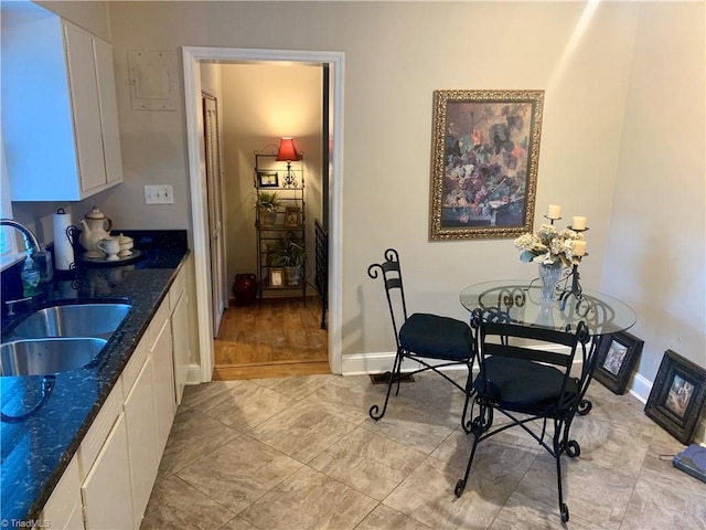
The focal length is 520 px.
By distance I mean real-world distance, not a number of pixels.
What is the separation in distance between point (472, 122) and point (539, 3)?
0.77 metres

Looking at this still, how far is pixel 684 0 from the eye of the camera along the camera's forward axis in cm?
281

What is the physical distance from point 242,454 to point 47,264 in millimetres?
1299

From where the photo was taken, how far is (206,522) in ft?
7.13

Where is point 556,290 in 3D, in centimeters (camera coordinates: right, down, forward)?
(112, 14, 286)

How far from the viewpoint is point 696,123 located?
2742 mm

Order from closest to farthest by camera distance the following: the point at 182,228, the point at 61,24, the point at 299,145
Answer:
1. the point at 61,24
2. the point at 182,228
3. the point at 299,145

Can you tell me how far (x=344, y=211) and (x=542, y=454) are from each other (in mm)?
1739

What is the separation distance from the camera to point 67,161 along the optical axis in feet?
7.37

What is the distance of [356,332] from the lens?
11.3 feet

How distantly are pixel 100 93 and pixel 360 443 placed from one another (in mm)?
2217

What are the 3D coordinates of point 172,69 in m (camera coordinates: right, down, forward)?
(-0.99, -1.08, 2.87)

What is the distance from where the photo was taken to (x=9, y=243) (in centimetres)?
230

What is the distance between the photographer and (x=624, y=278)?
133 inches

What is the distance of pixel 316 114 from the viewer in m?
4.93

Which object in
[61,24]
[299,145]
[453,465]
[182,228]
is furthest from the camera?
[299,145]

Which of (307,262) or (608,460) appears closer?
(608,460)

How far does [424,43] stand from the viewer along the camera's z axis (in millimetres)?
3035

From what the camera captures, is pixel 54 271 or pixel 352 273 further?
pixel 352 273

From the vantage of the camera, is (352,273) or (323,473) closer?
(323,473)

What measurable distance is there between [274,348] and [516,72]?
8.24 feet

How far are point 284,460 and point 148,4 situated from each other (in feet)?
8.15

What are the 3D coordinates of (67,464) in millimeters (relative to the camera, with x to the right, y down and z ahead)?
(-656, 458, 1199)
